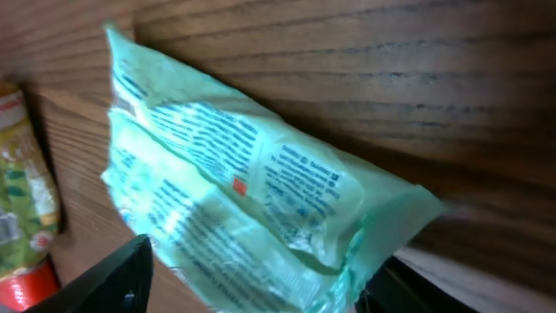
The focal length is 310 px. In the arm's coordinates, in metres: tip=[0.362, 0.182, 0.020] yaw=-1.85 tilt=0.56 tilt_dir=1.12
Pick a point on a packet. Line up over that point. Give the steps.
Packet: pixel (275, 218)
Spot straight below the gripper: (253, 248)
Offset right in the picture ≈ 0.005 m
Offset up in the picture ≈ 0.011 m
Picture right, in the arm's axes = (cos(yaw), sin(yaw)) = (cos(-1.85), sin(-1.85)) = (-0.276, -0.961)
Picture up, in the arm's axes = (-sin(yaw), cos(yaw)) = (0.961, -0.276)
Move = offset right · picture right + offset up · picture up = 0.005 · (-0.276, -0.961) + 0.011 · (0.961, -0.276) = (0.009, -0.008) m
Goal = tip + move = (0.362, 0.182) + (0.009, -0.008) = (0.371, 0.174) m
Distance to move = √(0.009² + (-0.008)²) = 0.012 m
Lined up before the move (within 0.02 m)? 0.012 < 0.02, so yes
